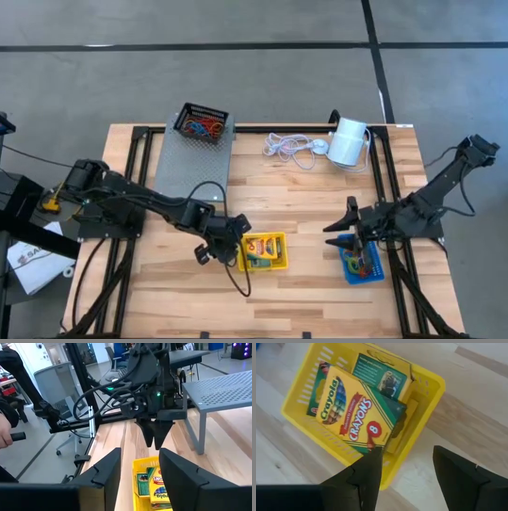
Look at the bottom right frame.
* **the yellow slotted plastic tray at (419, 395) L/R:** right
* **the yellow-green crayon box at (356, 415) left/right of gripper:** left
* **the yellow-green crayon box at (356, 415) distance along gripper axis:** 2.7 inches
